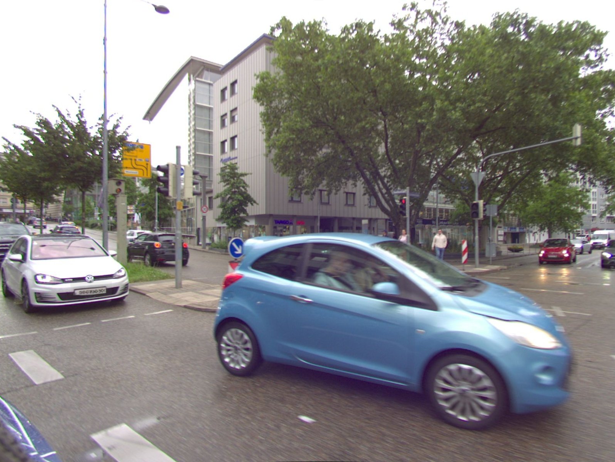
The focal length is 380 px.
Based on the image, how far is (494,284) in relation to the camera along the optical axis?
3.64 m

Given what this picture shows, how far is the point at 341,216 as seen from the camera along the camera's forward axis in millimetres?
44440

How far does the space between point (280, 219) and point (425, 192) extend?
17273 mm

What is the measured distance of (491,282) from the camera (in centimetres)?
364

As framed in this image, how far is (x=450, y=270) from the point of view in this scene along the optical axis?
14.0 feet

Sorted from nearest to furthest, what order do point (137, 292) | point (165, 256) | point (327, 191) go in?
point (137, 292) → point (165, 256) → point (327, 191)

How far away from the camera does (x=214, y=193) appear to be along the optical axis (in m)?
48.0

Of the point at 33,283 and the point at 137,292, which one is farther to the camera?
the point at 137,292

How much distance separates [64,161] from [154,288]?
9931 millimetres

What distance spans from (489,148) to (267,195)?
21251 millimetres

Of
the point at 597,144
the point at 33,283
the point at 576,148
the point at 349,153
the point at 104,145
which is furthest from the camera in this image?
the point at 349,153

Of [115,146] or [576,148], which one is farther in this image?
[576,148]

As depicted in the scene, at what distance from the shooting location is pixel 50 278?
7.40m

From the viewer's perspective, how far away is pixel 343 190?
37612 millimetres

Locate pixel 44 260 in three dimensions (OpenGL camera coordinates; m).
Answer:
(-5.21, -0.57, -7.79)

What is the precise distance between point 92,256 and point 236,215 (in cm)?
2109

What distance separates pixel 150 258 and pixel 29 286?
341 inches

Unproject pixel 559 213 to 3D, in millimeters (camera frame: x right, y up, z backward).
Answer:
(33933, 2344, -50429)

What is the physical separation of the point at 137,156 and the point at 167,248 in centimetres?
1602

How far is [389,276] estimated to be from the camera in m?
4.49

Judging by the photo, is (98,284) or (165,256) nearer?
(98,284)

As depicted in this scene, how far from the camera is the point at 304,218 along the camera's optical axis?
45.0 m

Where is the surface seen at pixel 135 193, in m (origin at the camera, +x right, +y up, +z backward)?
(-25.43, 5.43, -57.68)
